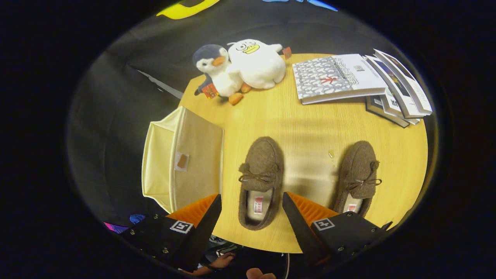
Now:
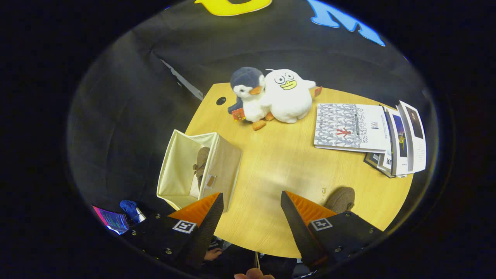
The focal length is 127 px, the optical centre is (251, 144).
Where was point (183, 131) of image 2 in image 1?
hidden
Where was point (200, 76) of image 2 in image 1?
[176, 76]
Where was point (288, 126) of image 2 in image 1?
[268, 92]
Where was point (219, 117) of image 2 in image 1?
[198, 105]
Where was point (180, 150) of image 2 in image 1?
[161, 142]
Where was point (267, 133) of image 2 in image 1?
[247, 104]
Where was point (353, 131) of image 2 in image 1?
[338, 76]
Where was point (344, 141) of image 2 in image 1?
[332, 87]
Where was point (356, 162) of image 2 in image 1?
[358, 113]
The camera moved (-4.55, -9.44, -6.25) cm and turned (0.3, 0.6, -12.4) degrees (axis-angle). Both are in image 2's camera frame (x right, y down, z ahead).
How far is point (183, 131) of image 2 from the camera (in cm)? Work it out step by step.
Match in image 1: hidden, so can't triangulate
Depth ≈ 95.2 cm
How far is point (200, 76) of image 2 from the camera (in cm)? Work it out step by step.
Match in image 1: (176, 76)
Lens distortion: too large to triangulate
Depth ≈ 68.5 cm
